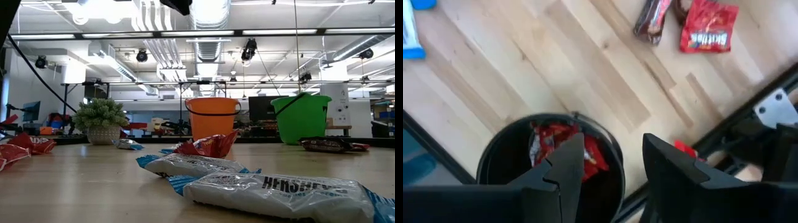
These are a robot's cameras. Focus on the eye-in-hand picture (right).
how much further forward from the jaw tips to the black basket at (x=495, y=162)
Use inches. 3.2 in
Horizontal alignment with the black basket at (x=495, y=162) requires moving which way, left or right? Left
